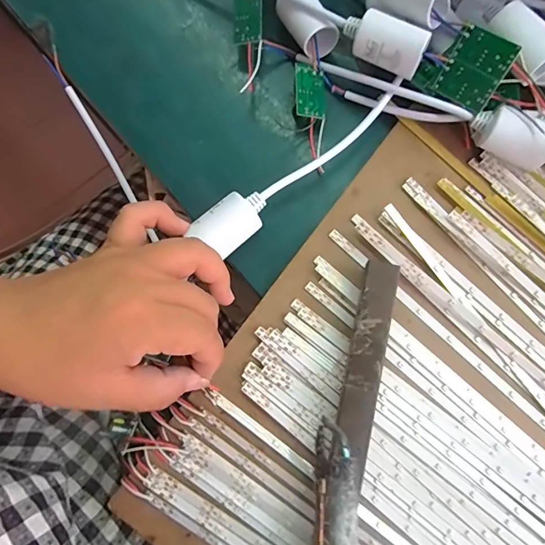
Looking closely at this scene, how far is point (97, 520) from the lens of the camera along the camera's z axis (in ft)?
0.84

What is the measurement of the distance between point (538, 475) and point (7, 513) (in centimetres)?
28.4

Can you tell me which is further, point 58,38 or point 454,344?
point 58,38

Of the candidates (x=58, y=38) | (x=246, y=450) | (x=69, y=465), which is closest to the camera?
(x=246, y=450)

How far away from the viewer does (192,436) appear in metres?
0.25

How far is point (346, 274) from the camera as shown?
0.863 feet

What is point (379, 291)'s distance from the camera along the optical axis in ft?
0.79

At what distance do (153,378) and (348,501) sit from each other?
0.372ft

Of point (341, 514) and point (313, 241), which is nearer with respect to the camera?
point (341, 514)

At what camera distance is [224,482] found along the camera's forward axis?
9.62 inches

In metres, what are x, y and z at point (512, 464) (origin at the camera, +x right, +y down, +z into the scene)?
(0.147, 0.117, 0.237)

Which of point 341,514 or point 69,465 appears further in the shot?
point 69,465

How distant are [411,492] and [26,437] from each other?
23.2cm

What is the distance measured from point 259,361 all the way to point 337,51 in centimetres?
23.1

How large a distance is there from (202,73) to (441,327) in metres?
0.24

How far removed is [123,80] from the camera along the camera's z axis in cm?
30.7

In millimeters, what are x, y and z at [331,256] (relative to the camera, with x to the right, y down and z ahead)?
(39, -10, 266)

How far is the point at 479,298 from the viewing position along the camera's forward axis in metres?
0.26

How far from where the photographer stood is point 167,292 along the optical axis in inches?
8.39

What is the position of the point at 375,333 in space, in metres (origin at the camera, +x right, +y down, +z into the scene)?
(0.061, 0.036, 0.236)

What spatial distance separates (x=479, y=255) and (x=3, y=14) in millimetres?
1701

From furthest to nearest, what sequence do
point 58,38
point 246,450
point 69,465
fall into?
point 58,38 > point 69,465 > point 246,450

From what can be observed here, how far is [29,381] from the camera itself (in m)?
0.19
